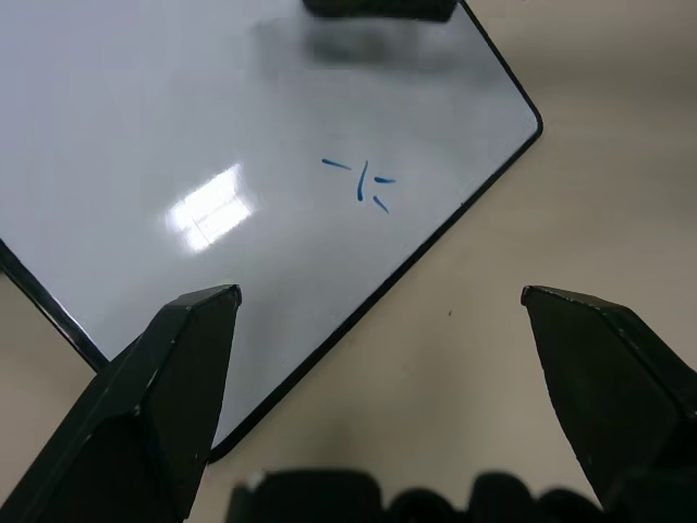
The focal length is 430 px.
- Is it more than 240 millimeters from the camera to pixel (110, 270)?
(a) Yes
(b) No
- (b)
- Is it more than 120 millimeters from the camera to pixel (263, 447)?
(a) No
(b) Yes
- (b)
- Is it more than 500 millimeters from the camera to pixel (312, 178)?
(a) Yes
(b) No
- (b)
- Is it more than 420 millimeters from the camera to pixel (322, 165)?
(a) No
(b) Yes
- (a)
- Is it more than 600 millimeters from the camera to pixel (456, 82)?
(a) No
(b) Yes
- (a)
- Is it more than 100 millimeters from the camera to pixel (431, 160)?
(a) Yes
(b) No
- (a)
